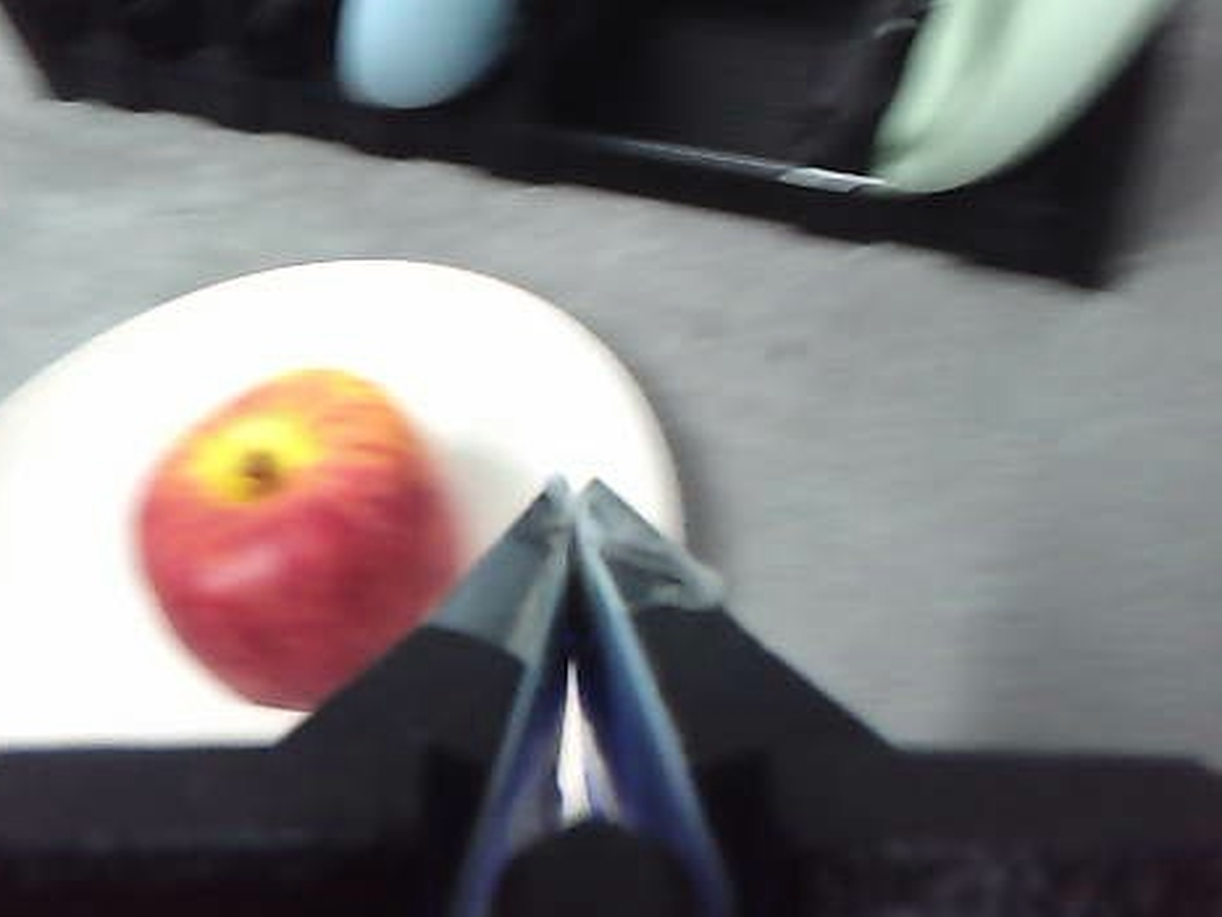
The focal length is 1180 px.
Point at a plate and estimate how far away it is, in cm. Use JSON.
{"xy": [3, 626], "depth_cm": 30.2}
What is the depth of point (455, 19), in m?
0.321
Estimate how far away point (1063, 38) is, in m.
0.238
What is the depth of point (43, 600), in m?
0.308
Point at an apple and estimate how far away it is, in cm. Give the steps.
Pixel: (300, 542)
Edge pixels: (174, 626), (418, 443)
Size in pixels = sqrt((418 - 174)^2 + (626 - 443)^2) = 305 px
Physical size: about 6.1 cm
Depth = focal length * physical size / size in pixels = 1180 * 6.1 / 305 = 23.6 cm
